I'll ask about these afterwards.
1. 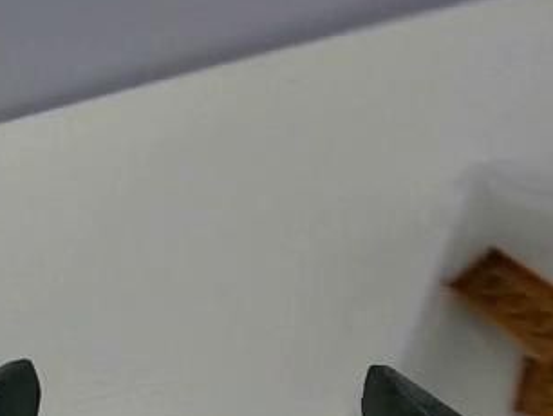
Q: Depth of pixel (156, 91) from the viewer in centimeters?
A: Maybe 44.1cm.
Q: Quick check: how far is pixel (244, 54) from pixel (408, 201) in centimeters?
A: It's about 13.7cm.
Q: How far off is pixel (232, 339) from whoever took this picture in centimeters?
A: 36.4cm.
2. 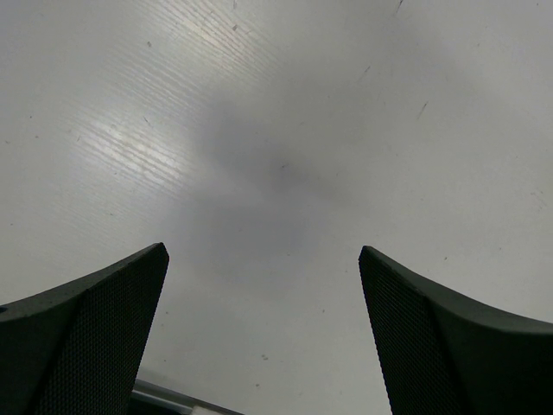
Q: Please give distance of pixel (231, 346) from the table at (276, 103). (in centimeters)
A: Roughly 25.1cm.
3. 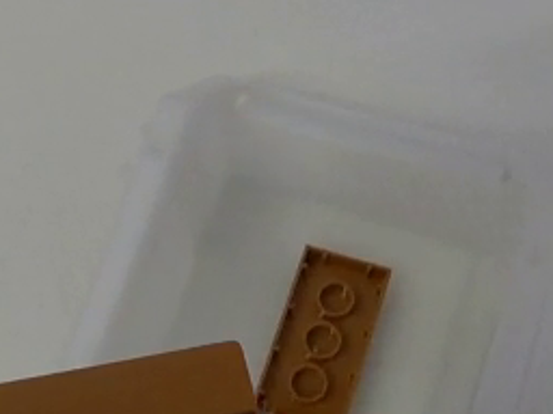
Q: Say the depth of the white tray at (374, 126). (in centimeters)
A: Approximately 30.4cm.
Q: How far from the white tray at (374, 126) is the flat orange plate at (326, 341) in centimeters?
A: It's about 7.6cm.
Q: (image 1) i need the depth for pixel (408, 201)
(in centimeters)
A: The depth is 38.3cm.
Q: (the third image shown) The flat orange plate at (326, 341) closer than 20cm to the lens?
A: no
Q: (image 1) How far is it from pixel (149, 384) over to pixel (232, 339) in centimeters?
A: 4.9cm
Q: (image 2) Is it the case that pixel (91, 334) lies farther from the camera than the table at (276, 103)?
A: no
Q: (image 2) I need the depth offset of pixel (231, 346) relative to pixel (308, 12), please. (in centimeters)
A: By about 10.1cm.
